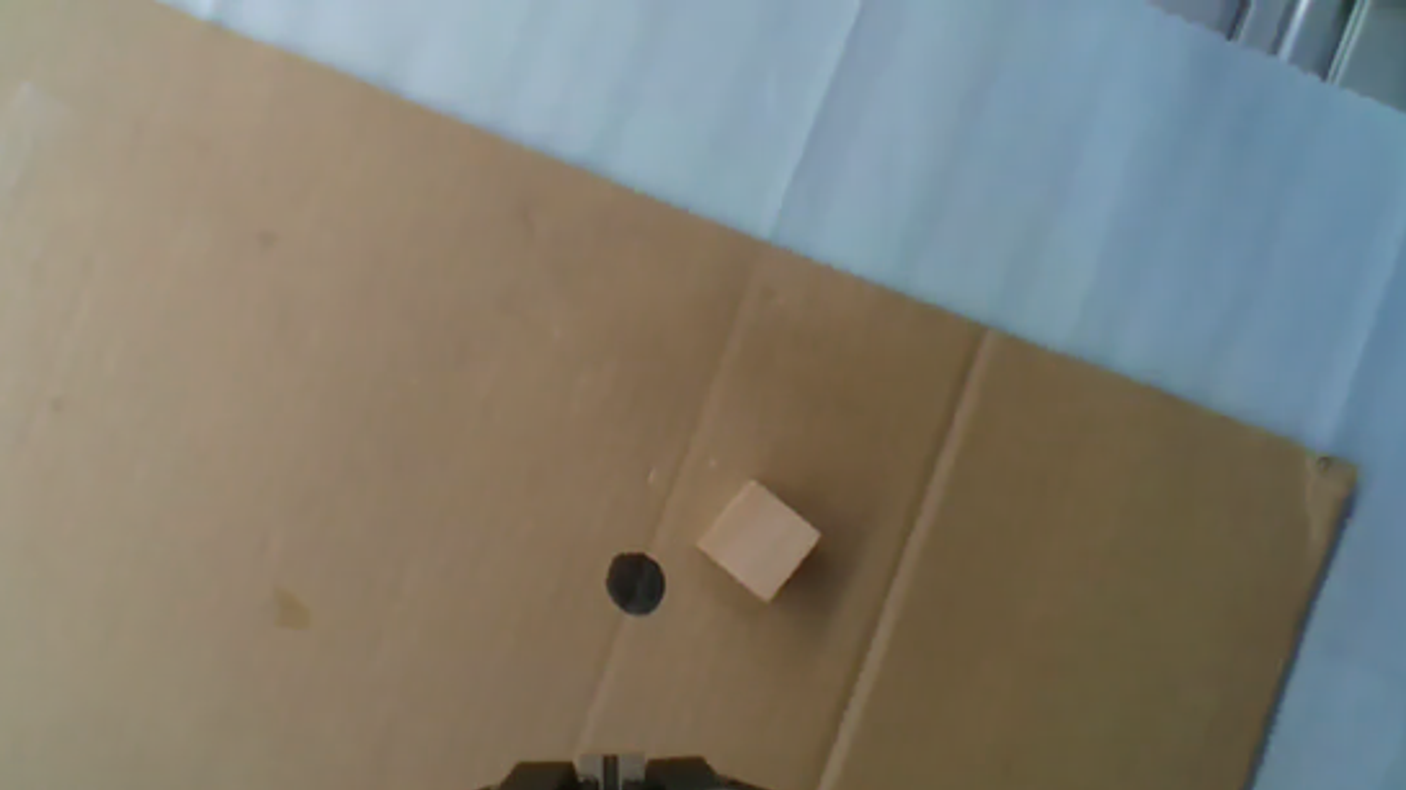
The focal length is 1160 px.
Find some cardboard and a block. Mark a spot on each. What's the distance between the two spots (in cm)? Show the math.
Cardboard: at (310, 370), depth ~ 41.6 cm
Block: at (759, 540), depth ~ 39.2 cm
Difference in the image plane ~ 16.8 cm
Depth difference = 41.6 - 39.2 = 2.4 cm
Total distance = sqrt(difference in the image plane**2 + depth difference**2) = sqrt(16.8**2 + 2.4**2) = 17.0 cm
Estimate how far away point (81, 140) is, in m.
0.42
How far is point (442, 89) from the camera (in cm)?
42.5
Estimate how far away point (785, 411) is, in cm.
42.1
